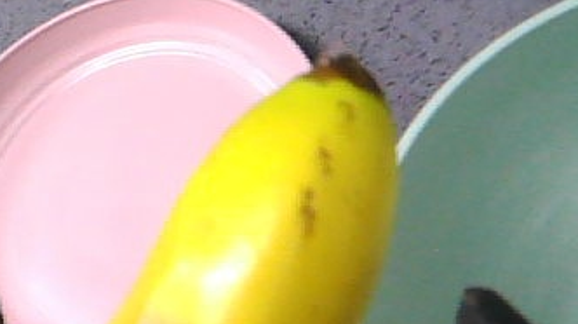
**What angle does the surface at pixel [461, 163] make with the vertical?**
17°

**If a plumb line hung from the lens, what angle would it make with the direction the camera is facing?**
32°

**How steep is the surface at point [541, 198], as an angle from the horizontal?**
52°

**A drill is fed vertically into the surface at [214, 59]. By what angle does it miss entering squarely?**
30°

